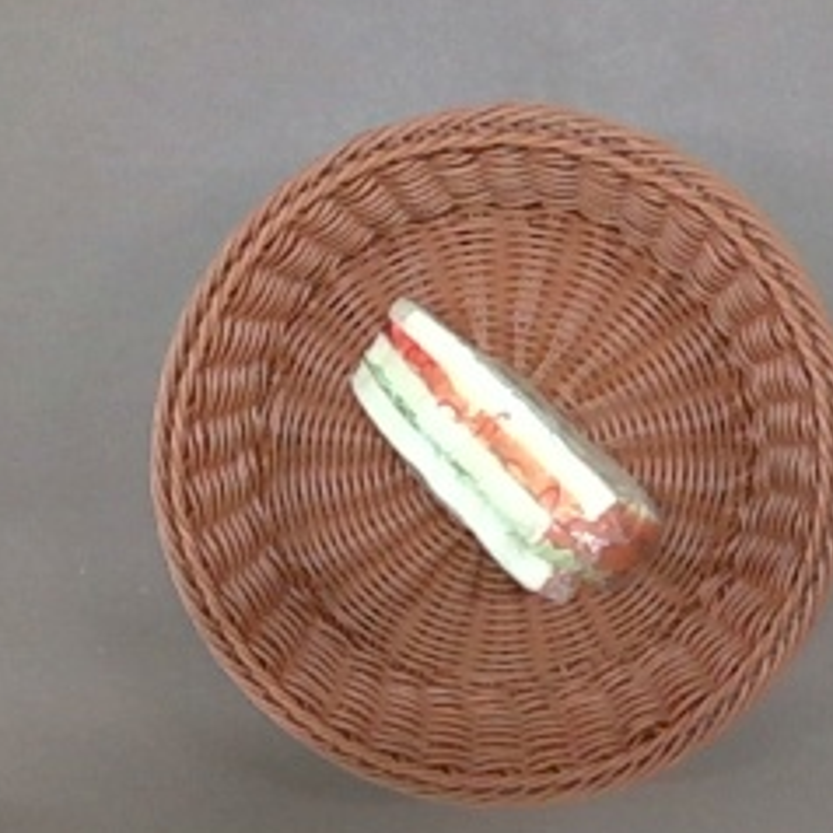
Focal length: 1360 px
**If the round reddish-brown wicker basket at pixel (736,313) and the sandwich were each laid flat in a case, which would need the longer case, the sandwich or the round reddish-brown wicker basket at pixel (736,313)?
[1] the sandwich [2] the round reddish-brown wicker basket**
[2] the round reddish-brown wicker basket

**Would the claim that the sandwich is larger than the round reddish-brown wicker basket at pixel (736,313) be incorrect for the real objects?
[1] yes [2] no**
[1] yes

